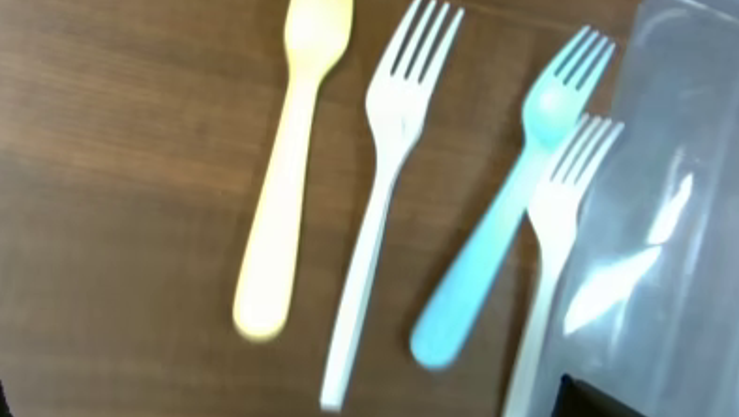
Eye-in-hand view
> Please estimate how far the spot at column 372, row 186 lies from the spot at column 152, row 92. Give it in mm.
Best guess: 96 millimeters.
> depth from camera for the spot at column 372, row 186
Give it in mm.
256 millimeters or so.
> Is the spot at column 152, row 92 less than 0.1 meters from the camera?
No
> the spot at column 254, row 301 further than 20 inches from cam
No
